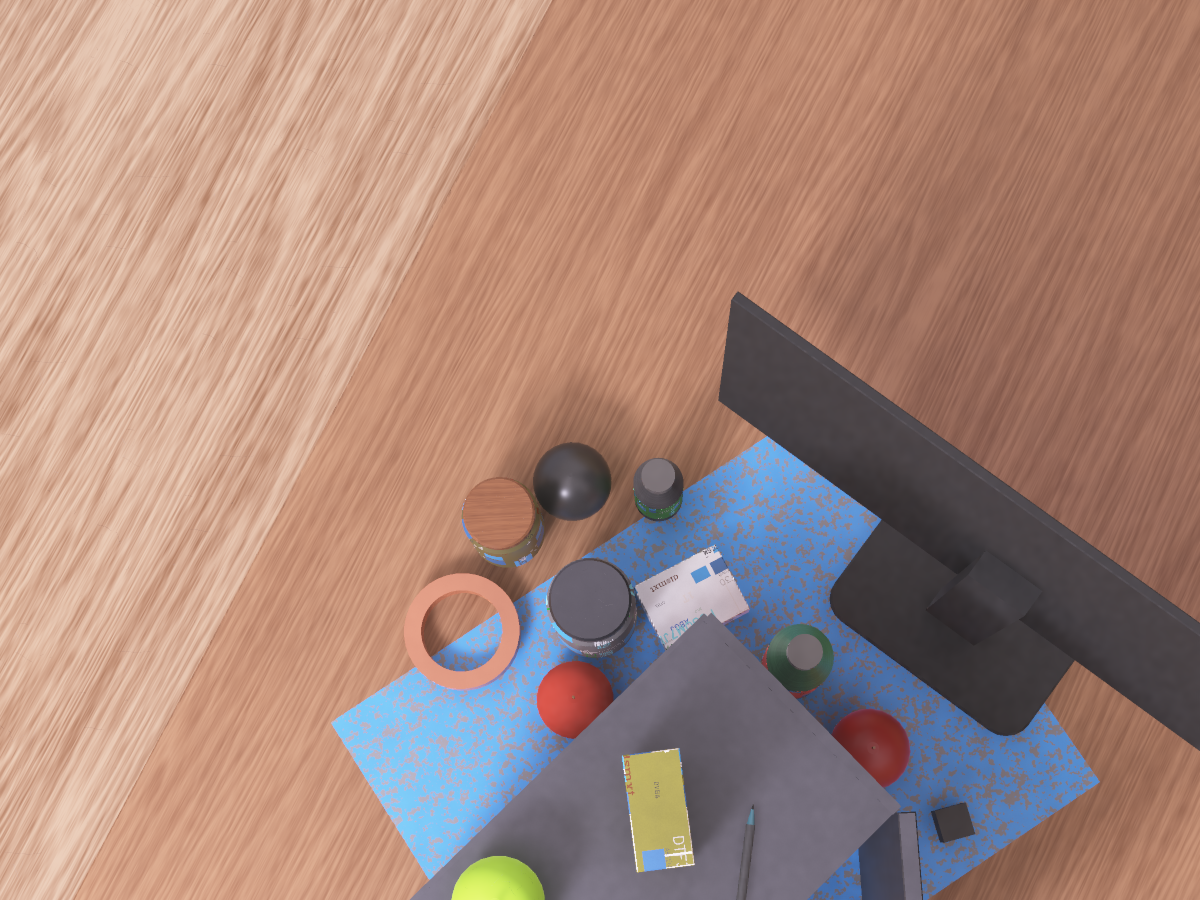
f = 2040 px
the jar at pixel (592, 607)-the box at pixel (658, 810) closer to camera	The box.
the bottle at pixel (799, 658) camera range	5.7 feet.
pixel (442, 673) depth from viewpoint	6.2 feet.
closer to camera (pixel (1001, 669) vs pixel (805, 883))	Pixel (805, 883).
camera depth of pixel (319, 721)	6.3 feet.
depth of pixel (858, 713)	6.1 feet.
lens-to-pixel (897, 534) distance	6.3 feet.
